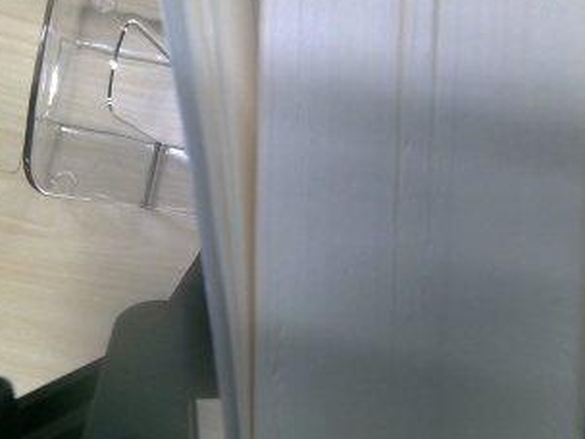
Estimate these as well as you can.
Please report the distance between the lens and the surface at (35, 128). (in cm) Digits only.
29.8
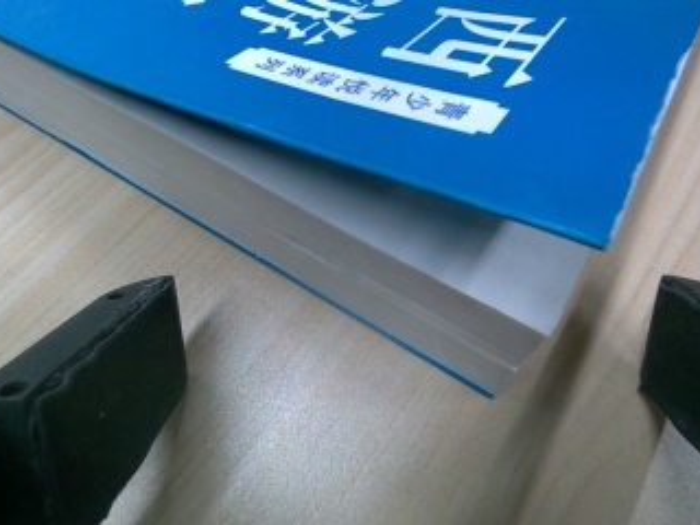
Please report the distance between the lens and the surface at (493, 252). (in cm) Digits only.
8.4
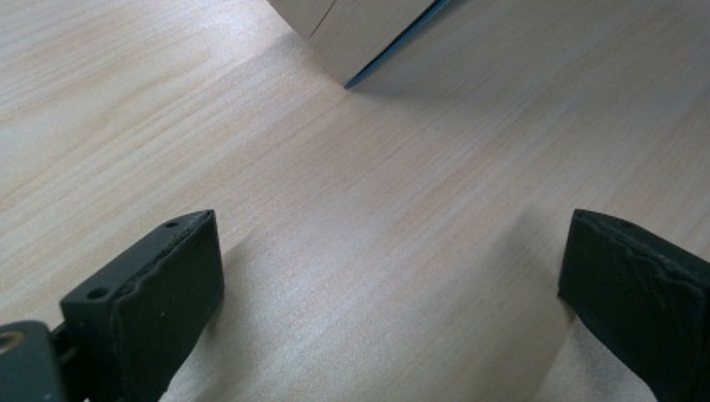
Please report the distance between the lens and the surface at (529, 280). (in cm) Digits only.
10.3
